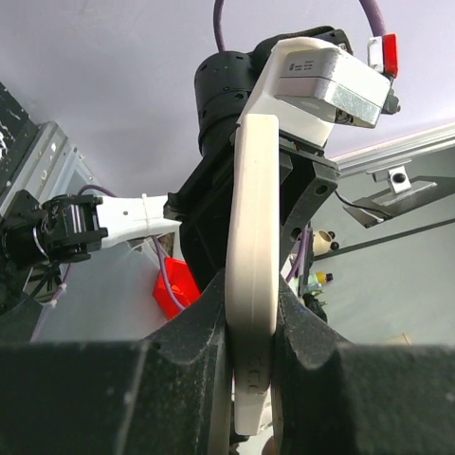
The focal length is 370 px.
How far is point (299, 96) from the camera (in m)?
0.180
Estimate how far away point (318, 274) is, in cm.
291.0
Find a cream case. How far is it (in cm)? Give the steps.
Pixel: (254, 218)
Opposite edges: (224, 273), (278, 275)
Apparent size = √((278 - 224)² + (275 - 273)²) = 54 px
Real size ≈ 1.3 cm
Distance from the camera = focal length × real size / apparent size = 370 × 1.3 / 54 = 8.9 cm
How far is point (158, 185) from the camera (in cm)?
85.2
